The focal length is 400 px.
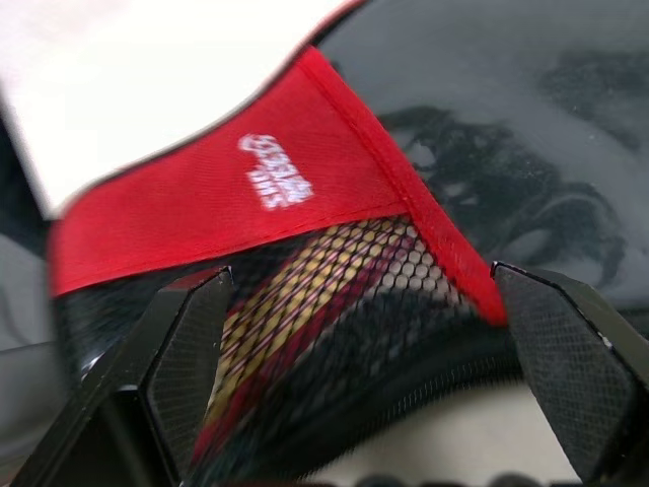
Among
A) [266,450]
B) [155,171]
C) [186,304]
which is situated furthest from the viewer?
[155,171]

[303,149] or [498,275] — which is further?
[303,149]

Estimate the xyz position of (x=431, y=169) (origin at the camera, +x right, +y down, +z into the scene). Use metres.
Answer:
(0.040, -0.026, 0.142)

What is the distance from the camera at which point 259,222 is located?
0.422ft

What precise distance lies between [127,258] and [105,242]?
0.011m

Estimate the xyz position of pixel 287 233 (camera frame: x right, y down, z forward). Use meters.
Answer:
(-0.010, -0.003, 0.126)

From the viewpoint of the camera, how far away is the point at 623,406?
60 mm

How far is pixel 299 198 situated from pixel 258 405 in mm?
64

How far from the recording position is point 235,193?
0.136 meters

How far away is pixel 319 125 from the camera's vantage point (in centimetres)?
14.5

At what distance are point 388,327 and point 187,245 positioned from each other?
0.223 ft

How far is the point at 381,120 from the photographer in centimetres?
15.4

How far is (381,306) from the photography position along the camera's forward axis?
0.116m

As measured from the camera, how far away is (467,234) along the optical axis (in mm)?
129

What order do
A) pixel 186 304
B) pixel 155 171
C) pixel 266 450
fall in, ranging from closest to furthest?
pixel 186 304 < pixel 266 450 < pixel 155 171

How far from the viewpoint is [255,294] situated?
0.120 meters

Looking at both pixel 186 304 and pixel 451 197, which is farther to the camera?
pixel 451 197

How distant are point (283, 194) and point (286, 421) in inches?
2.73

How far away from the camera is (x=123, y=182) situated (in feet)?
0.495

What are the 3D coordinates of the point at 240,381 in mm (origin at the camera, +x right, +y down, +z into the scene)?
(-22, 39, 111)

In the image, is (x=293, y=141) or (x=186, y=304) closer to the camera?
(x=186, y=304)

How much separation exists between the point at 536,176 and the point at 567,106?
3.3cm
